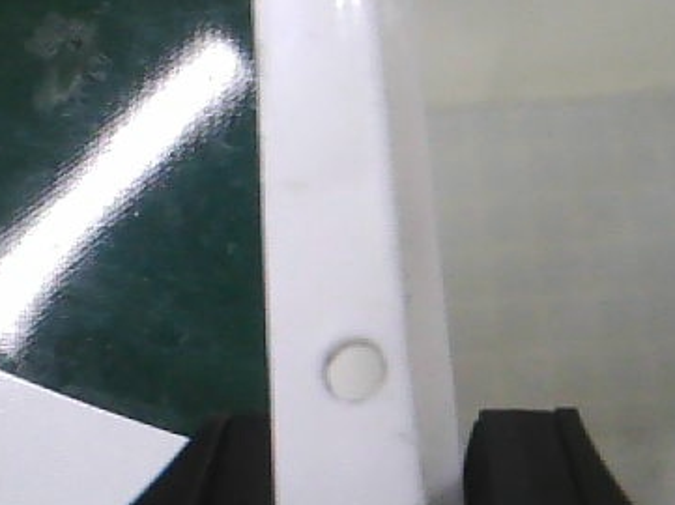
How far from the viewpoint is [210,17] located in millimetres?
479

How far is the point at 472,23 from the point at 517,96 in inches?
2.36

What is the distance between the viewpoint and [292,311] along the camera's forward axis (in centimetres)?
9.5

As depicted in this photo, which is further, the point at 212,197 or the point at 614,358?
the point at 212,197

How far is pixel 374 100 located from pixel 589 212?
0.229 m

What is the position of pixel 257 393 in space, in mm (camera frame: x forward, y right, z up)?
(399, -34, -61)

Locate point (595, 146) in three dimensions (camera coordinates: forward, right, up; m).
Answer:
(0.322, 0.091, 0.037)

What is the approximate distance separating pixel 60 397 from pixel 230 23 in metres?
0.204

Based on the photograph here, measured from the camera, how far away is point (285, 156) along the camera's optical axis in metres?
0.102

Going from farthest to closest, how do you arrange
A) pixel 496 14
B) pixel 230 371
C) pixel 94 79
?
pixel 94 79 → pixel 230 371 → pixel 496 14

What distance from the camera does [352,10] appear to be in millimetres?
107

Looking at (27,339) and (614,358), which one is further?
(27,339)

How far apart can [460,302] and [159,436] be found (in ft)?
0.501

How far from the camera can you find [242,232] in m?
0.433

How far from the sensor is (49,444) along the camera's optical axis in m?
0.390

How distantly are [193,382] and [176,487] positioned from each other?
0.318 metres

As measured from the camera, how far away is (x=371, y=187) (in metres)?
0.099

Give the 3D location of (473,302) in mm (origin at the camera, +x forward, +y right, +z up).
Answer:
(313, 47, -17)

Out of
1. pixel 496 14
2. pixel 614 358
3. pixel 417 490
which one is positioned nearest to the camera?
pixel 417 490

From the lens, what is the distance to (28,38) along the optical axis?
47.1 centimetres

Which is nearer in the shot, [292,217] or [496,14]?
[292,217]

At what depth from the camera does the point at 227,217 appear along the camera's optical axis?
0.436m

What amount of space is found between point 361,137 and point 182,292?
0.329 metres
